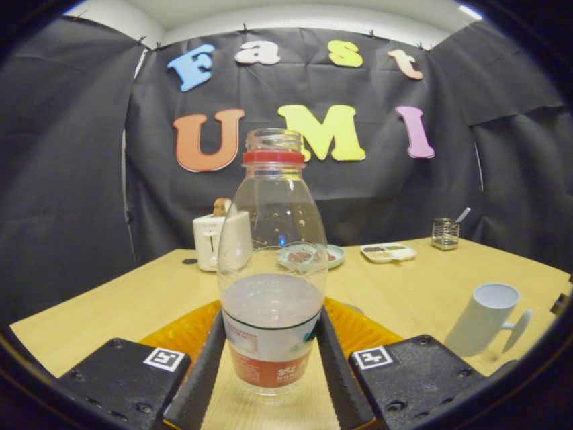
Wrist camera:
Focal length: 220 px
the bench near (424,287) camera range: 395 mm
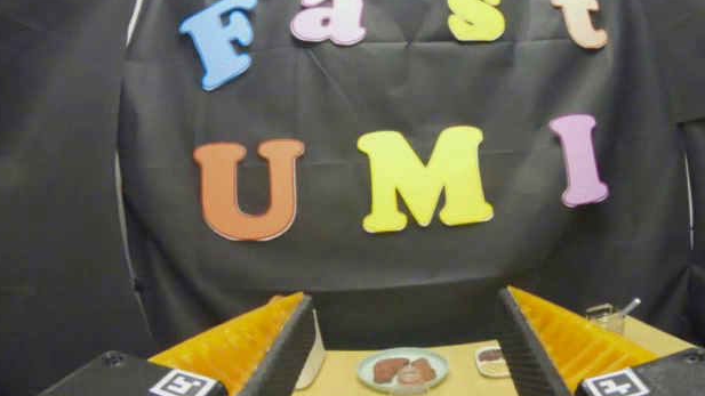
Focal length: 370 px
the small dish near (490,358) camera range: 760 mm
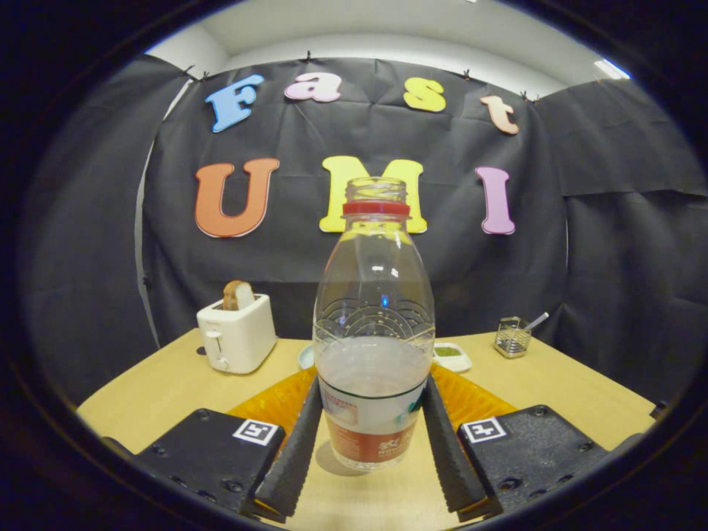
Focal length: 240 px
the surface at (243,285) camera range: 537 mm
